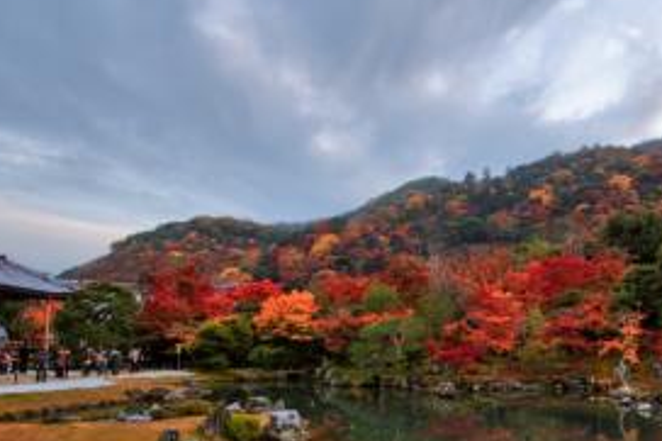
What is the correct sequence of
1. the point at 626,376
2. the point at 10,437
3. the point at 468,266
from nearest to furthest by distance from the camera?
the point at 10,437, the point at 626,376, the point at 468,266

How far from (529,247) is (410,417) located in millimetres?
26636

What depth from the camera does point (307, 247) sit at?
7440 cm

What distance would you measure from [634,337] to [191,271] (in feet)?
83.1

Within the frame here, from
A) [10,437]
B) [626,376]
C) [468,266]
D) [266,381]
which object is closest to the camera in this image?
[10,437]

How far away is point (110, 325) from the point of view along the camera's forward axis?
34038 millimetres

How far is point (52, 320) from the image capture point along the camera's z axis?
36475 mm

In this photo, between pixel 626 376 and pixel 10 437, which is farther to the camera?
pixel 626 376

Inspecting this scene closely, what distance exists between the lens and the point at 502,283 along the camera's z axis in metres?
35.1

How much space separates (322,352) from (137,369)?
1068 cm

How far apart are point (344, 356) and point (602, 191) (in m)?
47.7

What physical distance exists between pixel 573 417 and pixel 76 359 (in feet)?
80.2

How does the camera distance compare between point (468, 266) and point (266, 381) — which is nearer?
point (266, 381)

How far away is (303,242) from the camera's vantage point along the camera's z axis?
76475 millimetres

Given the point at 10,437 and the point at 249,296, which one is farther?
the point at 249,296

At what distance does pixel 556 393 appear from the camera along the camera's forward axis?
28.4 m

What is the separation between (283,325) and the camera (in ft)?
113

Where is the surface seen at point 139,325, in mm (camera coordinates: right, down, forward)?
(-10761, 6213, 35359)

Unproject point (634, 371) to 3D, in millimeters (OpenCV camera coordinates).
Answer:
(14696, 7411, 28459)

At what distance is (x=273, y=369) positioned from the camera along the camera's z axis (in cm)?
3514

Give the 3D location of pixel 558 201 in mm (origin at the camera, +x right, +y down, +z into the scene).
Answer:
(27265, -1799, 73516)

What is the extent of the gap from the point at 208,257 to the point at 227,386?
51.0m

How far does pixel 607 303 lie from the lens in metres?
30.3
